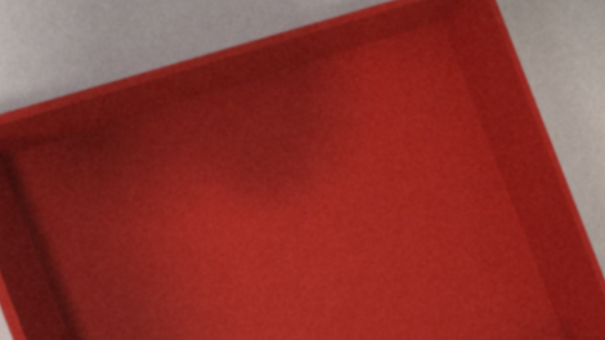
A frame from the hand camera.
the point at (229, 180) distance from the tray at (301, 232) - 1.7 inches
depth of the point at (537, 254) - 10.0 inches
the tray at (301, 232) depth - 9.3 inches
